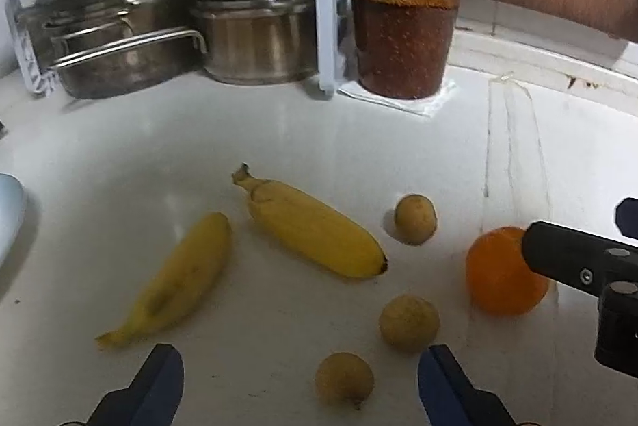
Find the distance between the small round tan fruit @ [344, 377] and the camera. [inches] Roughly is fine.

6 in

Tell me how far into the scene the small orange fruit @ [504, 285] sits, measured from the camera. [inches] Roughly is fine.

7 in

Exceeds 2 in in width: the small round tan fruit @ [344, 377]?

No

